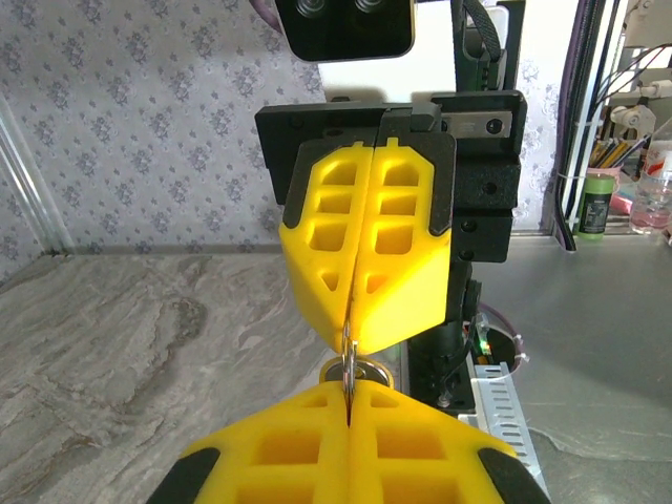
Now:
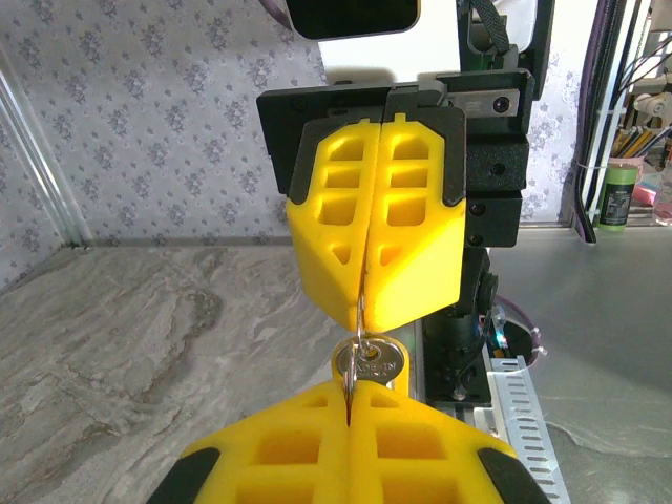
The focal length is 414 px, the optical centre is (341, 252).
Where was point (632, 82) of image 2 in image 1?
[608, 95]
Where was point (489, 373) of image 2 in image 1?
[473, 380]
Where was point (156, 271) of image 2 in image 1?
[140, 279]
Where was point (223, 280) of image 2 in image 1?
[207, 289]
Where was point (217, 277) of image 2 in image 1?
[202, 285]
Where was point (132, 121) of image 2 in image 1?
[116, 127]
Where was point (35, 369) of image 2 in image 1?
[12, 380]
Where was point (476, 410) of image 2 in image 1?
[460, 416]
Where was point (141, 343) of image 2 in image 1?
[123, 353]
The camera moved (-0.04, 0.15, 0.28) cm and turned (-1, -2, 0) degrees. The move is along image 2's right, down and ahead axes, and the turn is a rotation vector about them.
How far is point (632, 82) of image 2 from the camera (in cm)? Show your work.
Same point in image 1: (608, 95)
Lens distortion: small
Without the rotation = (608, 95) rotated by (1, 2, 0) degrees = (631, 83)
Parallax in x = 631 - 632 = -1 px, too small to triangulate
Estimated depth ~ 59.5 cm
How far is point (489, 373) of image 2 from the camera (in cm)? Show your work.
Same point in image 1: (473, 380)
Lens distortion: small
Without the rotation = (473, 380) rotated by (1, 2, 0) degrees = (488, 374)
Parallax in x = 488 - 489 = -1 px, too small to triangulate
Estimated depth ~ 47.9 cm
